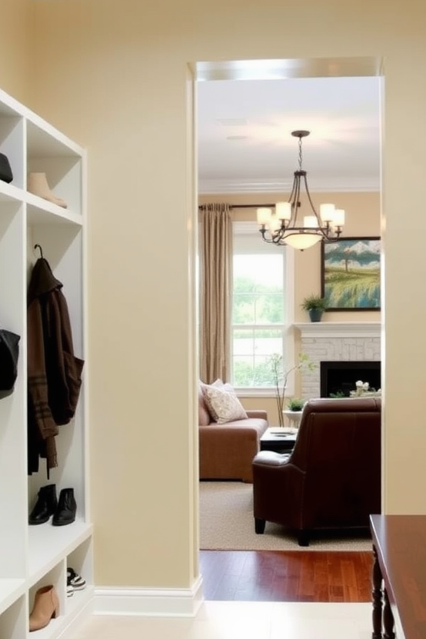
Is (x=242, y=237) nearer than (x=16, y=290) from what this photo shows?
No

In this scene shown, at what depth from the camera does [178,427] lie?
378 centimetres

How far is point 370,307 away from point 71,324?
18.5 ft

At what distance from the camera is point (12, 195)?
295 centimetres

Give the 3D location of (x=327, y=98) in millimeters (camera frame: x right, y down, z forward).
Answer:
(789, -1516, 6157)

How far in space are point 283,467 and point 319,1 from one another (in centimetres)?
273

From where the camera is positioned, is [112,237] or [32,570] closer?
[32,570]

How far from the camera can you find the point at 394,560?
234 centimetres

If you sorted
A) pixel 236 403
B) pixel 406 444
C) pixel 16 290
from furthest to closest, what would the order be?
pixel 236 403 → pixel 406 444 → pixel 16 290

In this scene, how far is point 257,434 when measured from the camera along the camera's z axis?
751cm

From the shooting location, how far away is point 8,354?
2869 millimetres

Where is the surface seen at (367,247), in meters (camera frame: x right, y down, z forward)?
(1.59, -0.73, 9.03)

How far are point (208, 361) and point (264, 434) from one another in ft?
5.44

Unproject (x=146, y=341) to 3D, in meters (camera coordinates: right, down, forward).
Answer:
(-0.29, 0.10, 3.83)

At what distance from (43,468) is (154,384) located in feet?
1.99

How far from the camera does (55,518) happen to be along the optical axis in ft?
12.1

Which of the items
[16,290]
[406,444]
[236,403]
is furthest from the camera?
[236,403]

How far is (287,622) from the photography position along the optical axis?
360 centimetres

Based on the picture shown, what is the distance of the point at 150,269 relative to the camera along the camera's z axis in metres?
3.84

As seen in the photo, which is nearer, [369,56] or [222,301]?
[369,56]

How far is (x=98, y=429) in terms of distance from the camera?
12.6 feet

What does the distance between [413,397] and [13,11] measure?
90.2 inches

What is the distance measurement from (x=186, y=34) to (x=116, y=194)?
740mm
